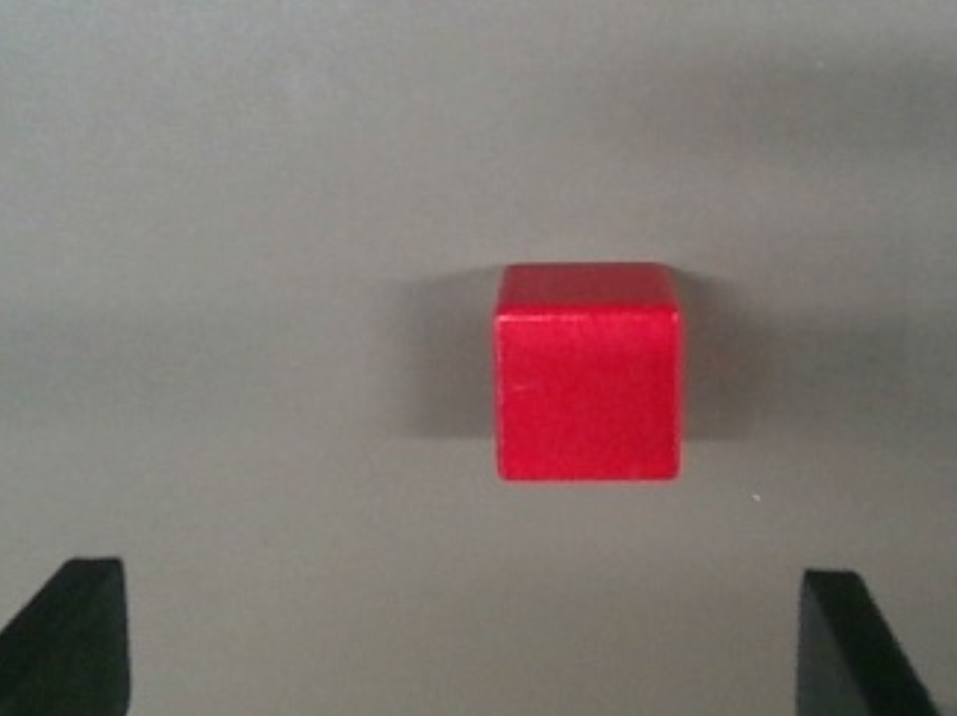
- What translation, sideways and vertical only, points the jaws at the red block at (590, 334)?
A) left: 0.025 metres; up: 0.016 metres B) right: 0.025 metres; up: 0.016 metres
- B
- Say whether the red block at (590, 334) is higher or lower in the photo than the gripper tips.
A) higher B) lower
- A
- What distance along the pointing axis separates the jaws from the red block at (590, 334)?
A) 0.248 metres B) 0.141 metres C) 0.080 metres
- B
